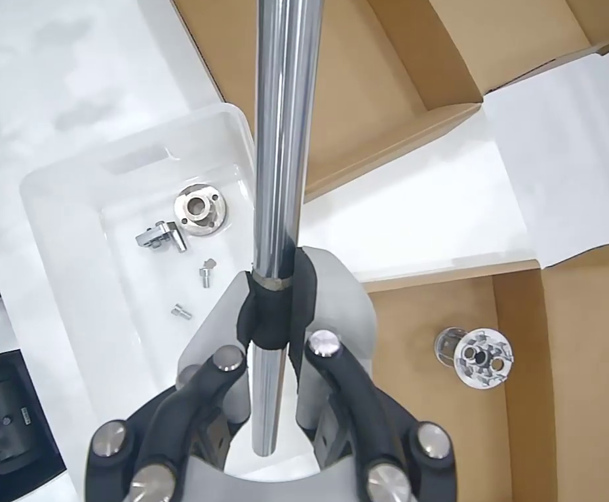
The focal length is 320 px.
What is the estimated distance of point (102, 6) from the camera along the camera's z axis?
1.117 feet

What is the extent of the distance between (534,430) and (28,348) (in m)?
0.557

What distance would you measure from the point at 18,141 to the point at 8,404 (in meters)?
0.587

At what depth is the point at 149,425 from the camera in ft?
0.220

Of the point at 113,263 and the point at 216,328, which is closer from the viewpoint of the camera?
the point at 216,328

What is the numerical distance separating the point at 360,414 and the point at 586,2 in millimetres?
509

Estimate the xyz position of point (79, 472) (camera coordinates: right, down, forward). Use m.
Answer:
(-0.255, 0.252, 0.326)

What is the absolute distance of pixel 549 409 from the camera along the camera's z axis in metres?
0.305

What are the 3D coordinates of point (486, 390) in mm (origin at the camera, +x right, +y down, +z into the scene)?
(208, 162, 361)

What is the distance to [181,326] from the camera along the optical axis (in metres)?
0.341

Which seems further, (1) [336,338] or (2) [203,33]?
(2) [203,33]

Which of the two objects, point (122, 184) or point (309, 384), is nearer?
point (309, 384)

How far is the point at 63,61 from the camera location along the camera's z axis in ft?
1.103

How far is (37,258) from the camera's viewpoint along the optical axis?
0.329 metres

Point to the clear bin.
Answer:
(33, 181)

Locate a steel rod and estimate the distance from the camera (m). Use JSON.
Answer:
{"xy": [286, 108], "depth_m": 0.087}

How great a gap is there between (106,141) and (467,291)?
0.444 metres

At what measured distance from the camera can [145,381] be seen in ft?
1.095

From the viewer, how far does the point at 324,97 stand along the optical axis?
0.354 m
